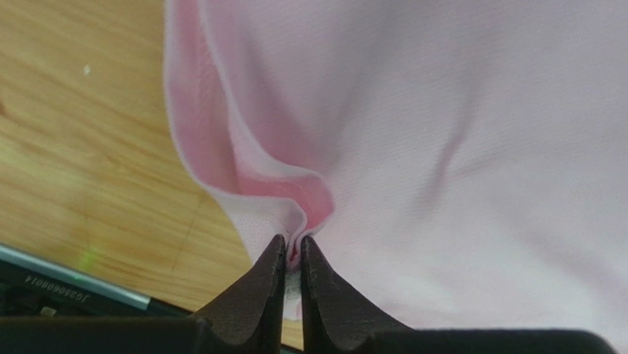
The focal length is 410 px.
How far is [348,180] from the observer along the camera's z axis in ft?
0.534

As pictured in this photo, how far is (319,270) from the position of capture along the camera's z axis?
106 millimetres

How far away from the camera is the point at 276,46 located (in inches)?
5.38

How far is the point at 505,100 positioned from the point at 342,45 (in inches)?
2.24

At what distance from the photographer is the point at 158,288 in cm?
21.4

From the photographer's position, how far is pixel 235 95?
14.4cm

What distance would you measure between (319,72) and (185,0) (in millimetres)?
48

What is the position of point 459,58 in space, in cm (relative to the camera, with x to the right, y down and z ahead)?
(4.6, -3.7, 13.3)

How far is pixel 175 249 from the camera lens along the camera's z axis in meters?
0.195

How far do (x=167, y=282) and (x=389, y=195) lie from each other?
0.416ft

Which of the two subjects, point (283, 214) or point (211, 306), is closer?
point (211, 306)

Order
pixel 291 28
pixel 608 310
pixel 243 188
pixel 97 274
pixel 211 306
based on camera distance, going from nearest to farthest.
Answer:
pixel 211 306 → pixel 291 28 → pixel 243 188 → pixel 608 310 → pixel 97 274

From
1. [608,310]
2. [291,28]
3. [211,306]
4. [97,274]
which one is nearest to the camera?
[211,306]

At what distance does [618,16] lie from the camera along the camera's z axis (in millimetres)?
122

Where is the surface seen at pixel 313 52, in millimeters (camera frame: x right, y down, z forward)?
(0, -41, 137)

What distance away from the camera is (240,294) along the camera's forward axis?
0.089 m

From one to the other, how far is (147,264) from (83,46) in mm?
110

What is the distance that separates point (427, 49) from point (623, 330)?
170mm

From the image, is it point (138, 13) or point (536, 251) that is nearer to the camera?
point (138, 13)

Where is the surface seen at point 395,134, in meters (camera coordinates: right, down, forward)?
(0.029, -0.015, 0.150)

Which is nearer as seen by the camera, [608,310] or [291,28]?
[291,28]

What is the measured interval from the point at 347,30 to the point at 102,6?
3.18 inches

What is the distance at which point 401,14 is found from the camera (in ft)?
0.417
